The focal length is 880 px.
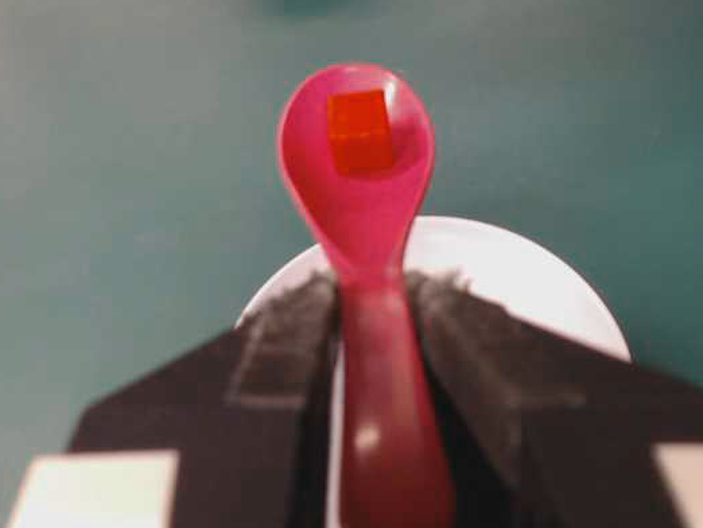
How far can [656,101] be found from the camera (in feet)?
1.508

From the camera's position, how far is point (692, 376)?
37.4 centimetres

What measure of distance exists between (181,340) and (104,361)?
38 millimetres

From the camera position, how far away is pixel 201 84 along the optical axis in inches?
20.15

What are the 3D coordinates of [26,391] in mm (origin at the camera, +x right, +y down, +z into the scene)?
(-155, 61, 412)

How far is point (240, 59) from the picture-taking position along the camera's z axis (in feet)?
1.704

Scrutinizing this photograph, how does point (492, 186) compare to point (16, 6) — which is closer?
point (492, 186)

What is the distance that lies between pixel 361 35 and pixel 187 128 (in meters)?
0.117

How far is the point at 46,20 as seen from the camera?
22.23 inches

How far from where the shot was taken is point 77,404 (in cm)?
40.4

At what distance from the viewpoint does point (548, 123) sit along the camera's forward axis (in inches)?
18.14

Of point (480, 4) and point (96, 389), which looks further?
point (480, 4)

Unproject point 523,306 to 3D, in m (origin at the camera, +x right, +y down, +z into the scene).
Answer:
(0.070, 0.017, 0.359)

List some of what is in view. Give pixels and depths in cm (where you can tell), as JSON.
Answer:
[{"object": "small red block", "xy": [361, 132]}, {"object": "white bowl", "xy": [529, 283], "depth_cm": 35.2}, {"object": "glossy pink-red spoon", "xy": [366, 200]}]

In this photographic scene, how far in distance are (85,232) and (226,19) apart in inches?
6.68

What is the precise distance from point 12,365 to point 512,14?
0.335 m

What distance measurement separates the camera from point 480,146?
45.8 centimetres

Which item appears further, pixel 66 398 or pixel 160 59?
pixel 160 59
